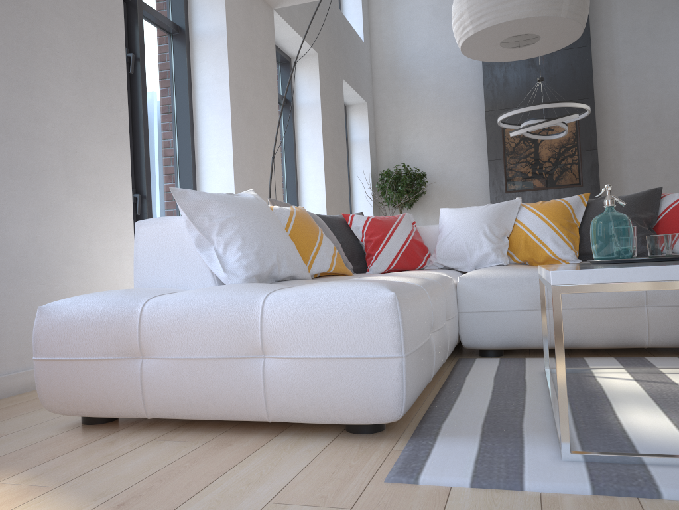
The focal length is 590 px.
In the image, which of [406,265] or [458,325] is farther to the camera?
[406,265]

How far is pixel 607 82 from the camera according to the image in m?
8.52

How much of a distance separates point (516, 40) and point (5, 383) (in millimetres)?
2872

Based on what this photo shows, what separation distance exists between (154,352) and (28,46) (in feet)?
6.01

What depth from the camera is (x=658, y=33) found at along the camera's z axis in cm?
832

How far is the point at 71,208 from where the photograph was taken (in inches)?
117

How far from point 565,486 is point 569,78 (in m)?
8.25

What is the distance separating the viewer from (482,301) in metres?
2.81

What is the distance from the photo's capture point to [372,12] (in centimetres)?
956

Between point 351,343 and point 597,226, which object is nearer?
point 351,343

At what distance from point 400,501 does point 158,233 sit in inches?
62.5

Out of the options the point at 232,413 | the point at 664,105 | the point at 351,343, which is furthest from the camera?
the point at 664,105

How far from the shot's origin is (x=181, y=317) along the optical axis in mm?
1772

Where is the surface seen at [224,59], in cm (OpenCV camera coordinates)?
(-92, -157, 471)

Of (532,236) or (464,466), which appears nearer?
(464,466)

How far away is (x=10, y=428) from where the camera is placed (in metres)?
1.97

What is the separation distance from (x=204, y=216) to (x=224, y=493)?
1.23 meters

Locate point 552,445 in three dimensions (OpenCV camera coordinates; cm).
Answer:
(52, 47, 145)

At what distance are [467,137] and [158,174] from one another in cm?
582

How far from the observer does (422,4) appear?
30.6ft

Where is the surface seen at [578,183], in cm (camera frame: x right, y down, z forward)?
(338, -101, 831)

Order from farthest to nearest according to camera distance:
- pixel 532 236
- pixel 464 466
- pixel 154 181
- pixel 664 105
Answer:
1. pixel 664 105
2. pixel 154 181
3. pixel 532 236
4. pixel 464 466

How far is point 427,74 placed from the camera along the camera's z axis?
9288 mm
